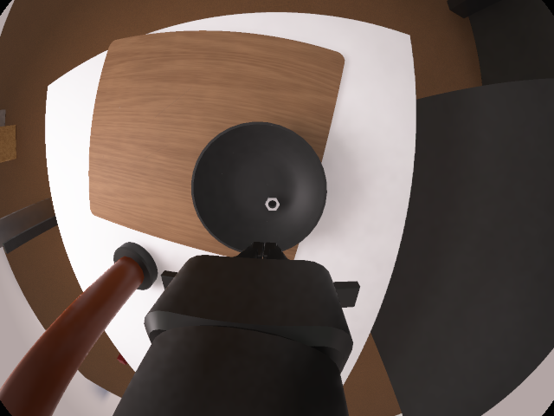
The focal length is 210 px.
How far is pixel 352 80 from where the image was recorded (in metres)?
0.225

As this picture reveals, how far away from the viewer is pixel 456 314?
1.201ft

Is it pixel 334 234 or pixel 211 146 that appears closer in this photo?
pixel 211 146

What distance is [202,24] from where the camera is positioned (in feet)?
0.655

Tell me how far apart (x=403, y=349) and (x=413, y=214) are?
522 mm

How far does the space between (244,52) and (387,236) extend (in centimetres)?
32.9

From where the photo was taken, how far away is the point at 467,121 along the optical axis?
1.138ft

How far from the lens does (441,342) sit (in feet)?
1.285

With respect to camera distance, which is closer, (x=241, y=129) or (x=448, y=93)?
(x=241, y=129)

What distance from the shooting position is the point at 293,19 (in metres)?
0.199

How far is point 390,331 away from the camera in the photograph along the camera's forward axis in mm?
693

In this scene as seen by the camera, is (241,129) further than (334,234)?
No

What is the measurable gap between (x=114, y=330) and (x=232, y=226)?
0.523m

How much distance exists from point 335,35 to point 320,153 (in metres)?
0.171

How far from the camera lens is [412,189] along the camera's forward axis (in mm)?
649

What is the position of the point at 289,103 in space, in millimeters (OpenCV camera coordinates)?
(15, -128, 235)

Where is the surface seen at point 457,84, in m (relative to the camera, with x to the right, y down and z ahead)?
(0.988, -0.675, 0.699)
